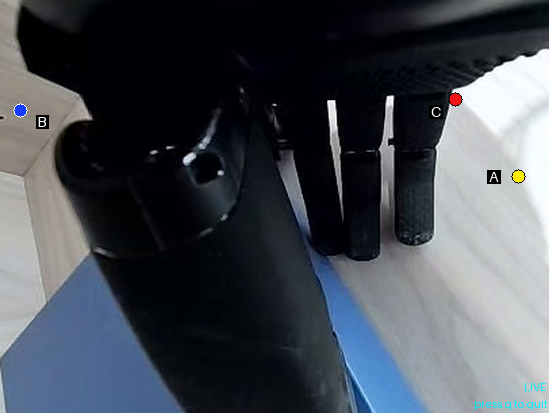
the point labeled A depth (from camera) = 15.4 cm.
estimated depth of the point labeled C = 17.7 cm.
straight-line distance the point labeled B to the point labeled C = 36.1 cm.
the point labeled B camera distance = 37.5 cm.
